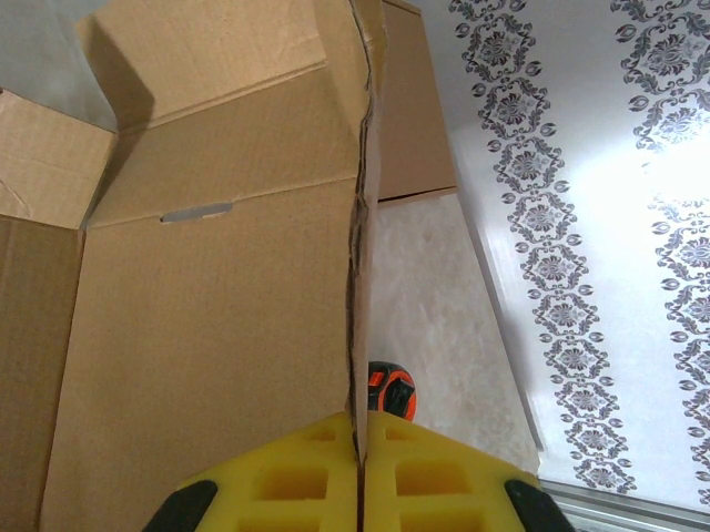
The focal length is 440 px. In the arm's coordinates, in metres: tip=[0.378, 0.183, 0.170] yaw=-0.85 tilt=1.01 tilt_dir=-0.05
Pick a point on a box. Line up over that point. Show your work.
Box: at (183, 288)
Spot straight below the gripper: (190, 410)
Offset right in the image ≈ 0.000 m
Offset up in the image ≈ 0.041 m
Image right, in the arm's axes = (cos(yaw), sin(yaw)) = (cos(-0.85), sin(-0.85)) = (0.660, -0.751)
Image up, in the arm's axes = (-sin(yaw), cos(yaw)) = (0.751, 0.660)
Move = offset right × image right + offset up × image up = 0.000 × (0.660, -0.751) + 0.041 × (0.751, 0.660) = (0.031, 0.027) m
Target = tip + move = (0.378, 0.183) + (0.031, 0.027) = (0.409, 0.210) m
Length of the move = √(0.031² + 0.027²) = 0.041 m
Lined up to begin with (within 0.02 m)? 0.041 ≥ 0.02, so no
